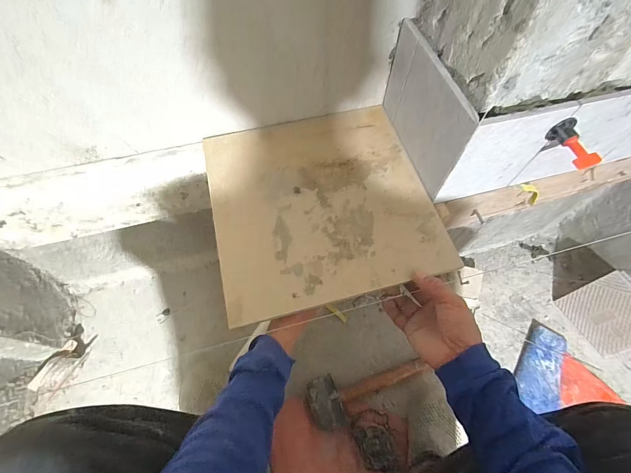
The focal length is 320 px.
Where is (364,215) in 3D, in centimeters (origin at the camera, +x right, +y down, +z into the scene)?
(6.7, -2.8, 43.9)

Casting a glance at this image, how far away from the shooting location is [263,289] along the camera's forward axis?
1.290 feet

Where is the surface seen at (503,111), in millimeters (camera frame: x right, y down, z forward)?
(202, -134, 345)

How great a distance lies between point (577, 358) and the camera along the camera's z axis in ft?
2.35

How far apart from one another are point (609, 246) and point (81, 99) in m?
1.03

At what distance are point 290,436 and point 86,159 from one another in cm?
61.4

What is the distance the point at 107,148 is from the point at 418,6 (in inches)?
18.58

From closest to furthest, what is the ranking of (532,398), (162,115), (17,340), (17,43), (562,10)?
(562,10)
(17,43)
(162,115)
(17,340)
(532,398)

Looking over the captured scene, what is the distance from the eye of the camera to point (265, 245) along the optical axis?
0.42m

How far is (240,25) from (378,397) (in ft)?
2.31

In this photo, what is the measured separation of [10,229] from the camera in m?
0.54

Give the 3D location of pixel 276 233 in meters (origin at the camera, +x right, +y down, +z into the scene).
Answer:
(-0.051, -0.004, 0.426)

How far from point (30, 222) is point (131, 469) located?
0.46m

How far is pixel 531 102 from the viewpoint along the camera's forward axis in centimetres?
35.7

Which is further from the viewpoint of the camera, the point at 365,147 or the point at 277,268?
the point at 365,147

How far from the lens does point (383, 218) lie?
43.6 cm

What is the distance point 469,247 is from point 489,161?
1.448ft

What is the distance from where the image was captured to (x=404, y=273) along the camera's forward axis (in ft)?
1.30

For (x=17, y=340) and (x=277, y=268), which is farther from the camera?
(x=17, y=340)

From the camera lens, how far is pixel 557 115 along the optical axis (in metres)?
0.35

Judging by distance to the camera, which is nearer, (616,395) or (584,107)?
(584,107)

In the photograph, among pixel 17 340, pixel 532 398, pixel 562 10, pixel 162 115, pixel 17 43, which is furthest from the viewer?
pixel 532 398

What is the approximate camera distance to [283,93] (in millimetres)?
467
